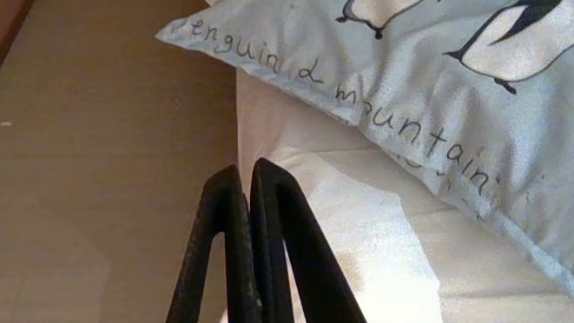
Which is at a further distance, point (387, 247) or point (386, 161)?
point (386, 161)

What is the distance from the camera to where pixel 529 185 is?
0.40 metres

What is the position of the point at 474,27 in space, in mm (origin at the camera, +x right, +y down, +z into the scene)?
(134, -96, 446)

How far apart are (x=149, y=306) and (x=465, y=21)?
0.82 m

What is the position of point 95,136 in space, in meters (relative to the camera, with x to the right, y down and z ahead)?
(-0.493, -0.065, 1.414)

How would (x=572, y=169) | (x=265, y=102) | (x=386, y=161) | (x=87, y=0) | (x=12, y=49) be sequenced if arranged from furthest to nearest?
1. (x=87, y=0)
2. (x=12, y=49)
3. (x=265, y=102)
4. (x=386, y=161)
5. (x=572, y=169)

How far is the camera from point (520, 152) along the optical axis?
0.41m

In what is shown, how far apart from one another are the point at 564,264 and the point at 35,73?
156.0 centimetres

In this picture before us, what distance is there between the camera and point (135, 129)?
144.3 cm

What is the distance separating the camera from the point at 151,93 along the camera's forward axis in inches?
61.42

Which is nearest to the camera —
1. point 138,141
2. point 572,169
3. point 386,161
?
point 572,169

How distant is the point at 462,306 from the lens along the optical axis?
0.45 m

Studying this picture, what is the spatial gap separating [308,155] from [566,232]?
223mm

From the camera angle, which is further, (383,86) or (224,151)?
(224,151)

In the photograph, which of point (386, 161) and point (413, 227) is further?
point (386, 161)

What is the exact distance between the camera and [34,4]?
1890 millimetres

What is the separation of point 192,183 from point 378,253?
35.88 inches

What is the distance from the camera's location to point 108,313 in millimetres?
1037

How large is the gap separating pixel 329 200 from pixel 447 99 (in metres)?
0.12

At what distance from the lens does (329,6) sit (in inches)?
19.93

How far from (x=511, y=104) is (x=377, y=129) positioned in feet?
0.32

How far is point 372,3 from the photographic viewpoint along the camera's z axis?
19.39 inches

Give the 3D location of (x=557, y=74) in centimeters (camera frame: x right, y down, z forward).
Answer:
(17.8, -5.7, 41.4)
